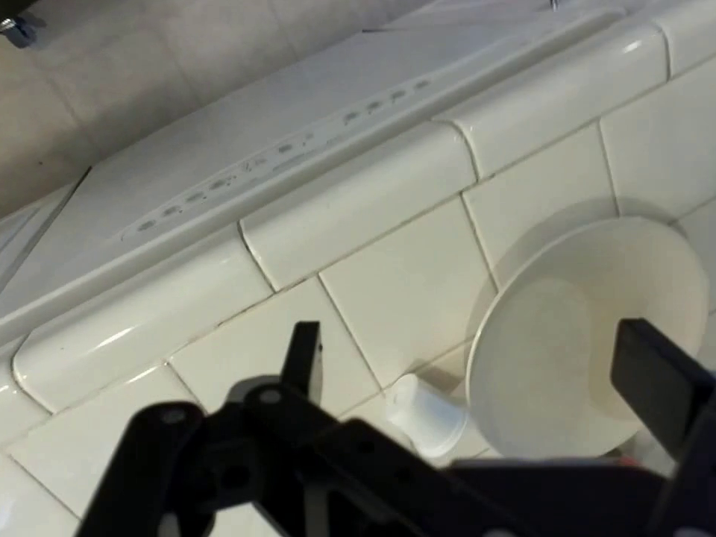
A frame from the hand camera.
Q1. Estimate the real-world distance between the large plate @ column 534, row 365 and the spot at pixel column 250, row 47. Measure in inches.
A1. Estimated: 37.8 in.

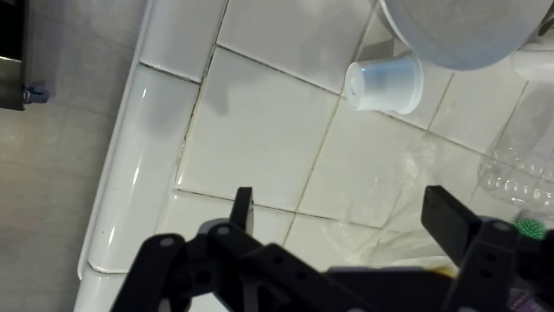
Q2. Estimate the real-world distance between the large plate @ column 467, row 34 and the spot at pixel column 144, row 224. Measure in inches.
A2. Estimated: 11.9 in.

